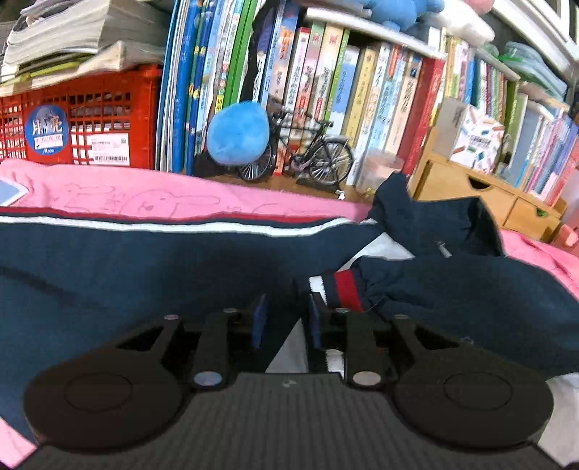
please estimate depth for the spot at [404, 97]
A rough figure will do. 13 inches
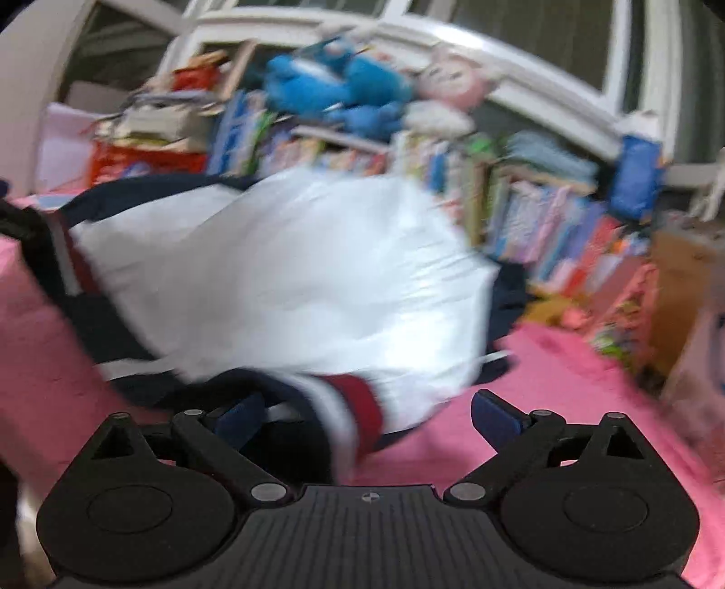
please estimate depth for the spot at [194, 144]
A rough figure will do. 21 inches
